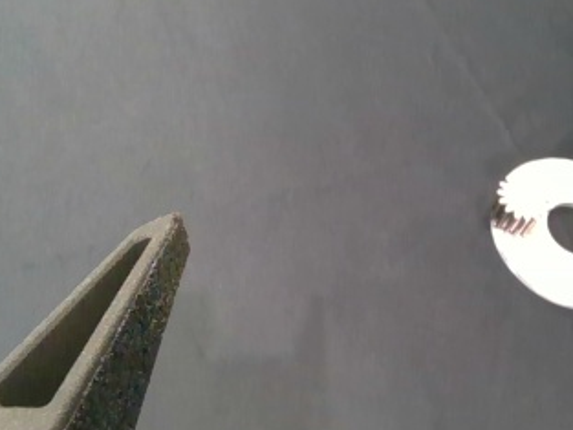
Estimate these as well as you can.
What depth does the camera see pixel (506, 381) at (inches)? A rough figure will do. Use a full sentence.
The z-distance from the camera to pixel (506, 381) is 15 in.
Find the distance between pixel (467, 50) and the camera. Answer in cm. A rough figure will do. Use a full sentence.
The distance between the lens and pixel (467, 50) is 57 cm.
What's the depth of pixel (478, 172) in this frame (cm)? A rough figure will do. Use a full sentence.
The distance between the lens and pixel (478, 172) is 49 cm.
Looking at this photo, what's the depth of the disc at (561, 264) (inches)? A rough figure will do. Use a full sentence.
From the lens, the disc at (561, 264) is about 17 in away.
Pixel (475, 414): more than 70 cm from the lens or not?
No
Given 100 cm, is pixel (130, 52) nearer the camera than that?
Yes
